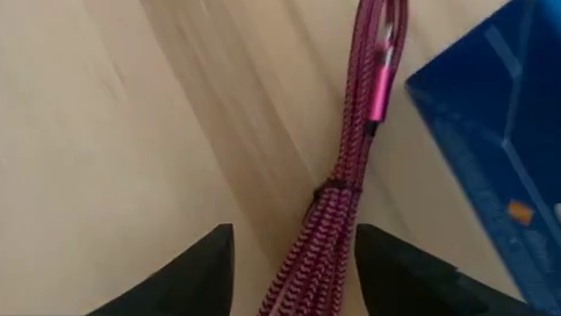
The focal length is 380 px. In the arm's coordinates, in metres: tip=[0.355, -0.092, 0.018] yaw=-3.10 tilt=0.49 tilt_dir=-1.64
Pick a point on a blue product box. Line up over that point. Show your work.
Blue product box: at (546, 136)
Where the gripper would land: (287, 233)
Offset right in the picture ≈ 0.065 m
Offset up in the picture ≈ 0.027 m
Picture right, in the arm's axes = (cos(yaw), sin(yaw)) = (cos(-3.10), sin(-3.10)) = (-0.999, -0.042)
Picture up, in the arm's axes = (-sin(yaw), cos(yaw)) = (0.042, -0.999)
Move = offset right × picture right + offset up × picture up = 0.065 × (-0.999, -0.042) + 0.027 × (0.042, -0.999) = (-0.064, -0.030) m
Target = tip + move = (0.355, -0.092) + (-0.064, -0.030) = (0.291, -0.122) m
Distance to move = √((-0.064)² + (-0.030)²) = 0.071 m
Lined up before the move (within 0.02 m)? 0.071 ≥ 0.02, so no
